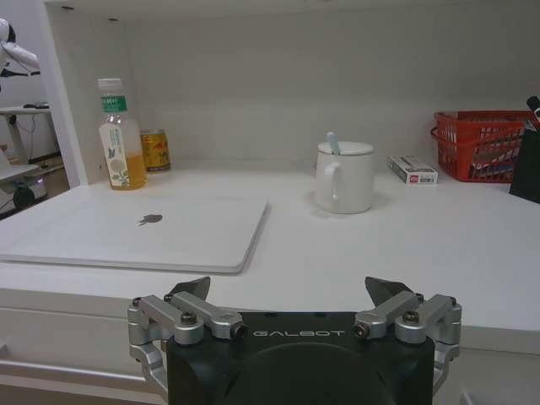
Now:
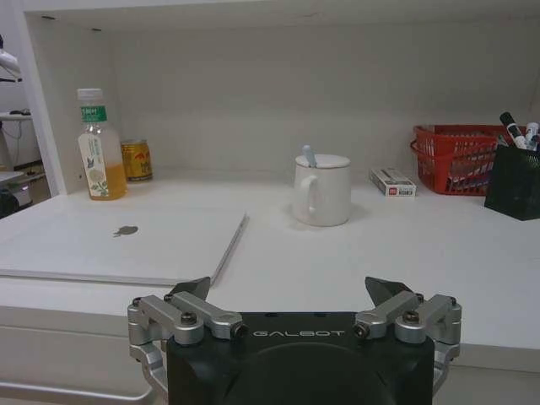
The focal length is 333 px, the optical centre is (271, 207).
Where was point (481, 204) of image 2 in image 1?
[506, 191]
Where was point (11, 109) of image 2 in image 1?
[24, 103]
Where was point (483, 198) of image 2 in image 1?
[507, 185]
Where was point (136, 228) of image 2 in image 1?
[160, 216]
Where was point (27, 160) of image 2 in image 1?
[41, 153]
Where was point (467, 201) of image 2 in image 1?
[490, 188]
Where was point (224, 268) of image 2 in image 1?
[251, 255]
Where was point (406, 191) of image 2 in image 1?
[427, 179]
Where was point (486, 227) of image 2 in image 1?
[513, 214]
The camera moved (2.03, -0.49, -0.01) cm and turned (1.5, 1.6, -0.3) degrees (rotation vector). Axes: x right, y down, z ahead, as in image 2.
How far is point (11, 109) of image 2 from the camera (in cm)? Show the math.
In image 1: (24, 103)
Lens distortion: small
With the camera's turn undone = (24, 103) rotated by (-1.5, -1.6, 0.3) degrees = (12, 109)
Disparity in x = 12 − 11 = 1 px, too small to triangulate
Estimated depth ≈ 355.3 cm
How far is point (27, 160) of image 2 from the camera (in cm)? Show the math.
In image 1: (41, 153)
Lens distortion: small
With the camera's turn undone = (41, 153) rotated by (-1.5, -1.6, 0.3) degrees = (28, 160)
Disparity in x = 28 − 27 = 1 px, too small to triangulate
Estimated depth ≈ 386.6 cm
